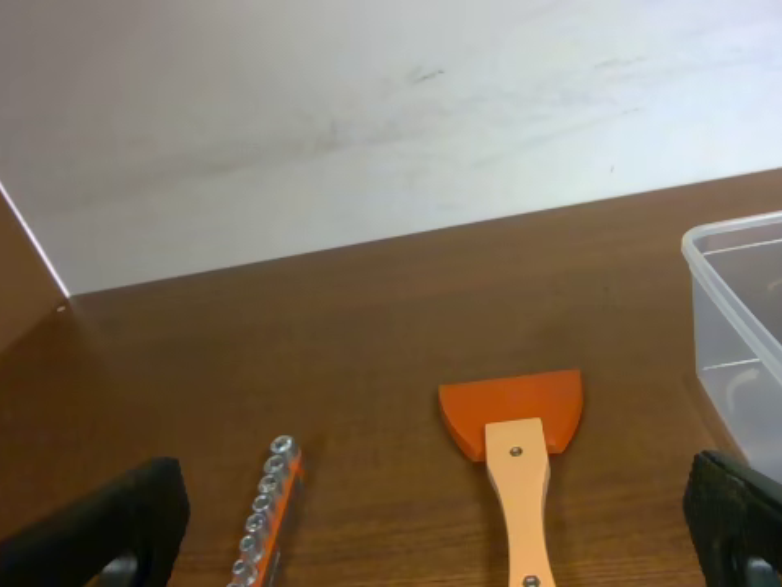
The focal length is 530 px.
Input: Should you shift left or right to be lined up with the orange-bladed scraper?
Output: right
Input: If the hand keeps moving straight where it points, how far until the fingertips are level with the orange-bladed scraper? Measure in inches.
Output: 7.6
